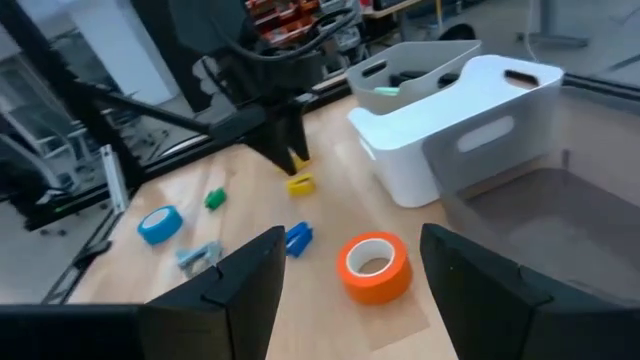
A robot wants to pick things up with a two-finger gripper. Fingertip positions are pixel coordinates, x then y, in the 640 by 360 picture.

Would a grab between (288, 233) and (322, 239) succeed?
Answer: Yes

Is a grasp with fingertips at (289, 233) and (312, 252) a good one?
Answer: Yes

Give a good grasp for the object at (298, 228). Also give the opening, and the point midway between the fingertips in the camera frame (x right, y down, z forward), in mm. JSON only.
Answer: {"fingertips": [[287, 239], [313, 245]], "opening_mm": 38, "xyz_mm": [-23, 67, 360]}

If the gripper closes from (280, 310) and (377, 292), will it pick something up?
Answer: No

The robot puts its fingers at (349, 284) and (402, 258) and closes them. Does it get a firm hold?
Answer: No

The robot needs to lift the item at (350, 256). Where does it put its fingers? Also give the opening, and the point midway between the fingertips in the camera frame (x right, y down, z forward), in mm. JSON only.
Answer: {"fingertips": [[332, 288], [420, 254]], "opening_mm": 83, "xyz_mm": [49, 79, 286]}

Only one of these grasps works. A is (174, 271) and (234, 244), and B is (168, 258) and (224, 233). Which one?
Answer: A

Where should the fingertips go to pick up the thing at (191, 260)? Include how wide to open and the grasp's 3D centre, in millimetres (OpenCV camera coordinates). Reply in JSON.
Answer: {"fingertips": [[175, 270], [232, 246]], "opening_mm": 78, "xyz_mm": [-144, 94, 396]}

